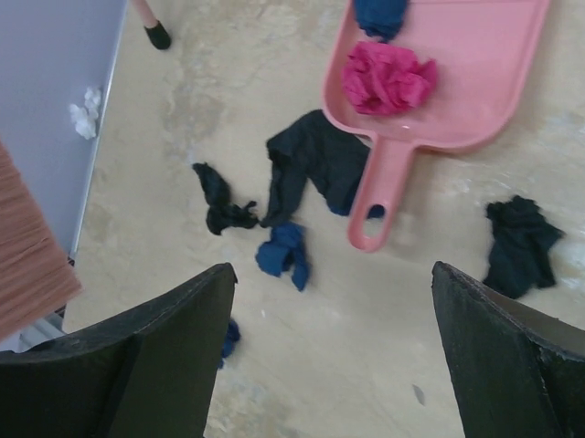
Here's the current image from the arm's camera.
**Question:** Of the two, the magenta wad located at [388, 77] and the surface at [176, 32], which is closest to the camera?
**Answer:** The magenta wad located at [388, 77]

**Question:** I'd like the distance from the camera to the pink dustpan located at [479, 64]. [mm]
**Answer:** 262 mm

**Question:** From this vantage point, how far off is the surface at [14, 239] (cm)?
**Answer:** 23.0 cm

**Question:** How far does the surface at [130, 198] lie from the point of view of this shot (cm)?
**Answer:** 46.1 cm

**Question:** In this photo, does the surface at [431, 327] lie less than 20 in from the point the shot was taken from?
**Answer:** Yes

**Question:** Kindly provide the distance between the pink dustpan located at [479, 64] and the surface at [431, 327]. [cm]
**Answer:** 18.7 cm

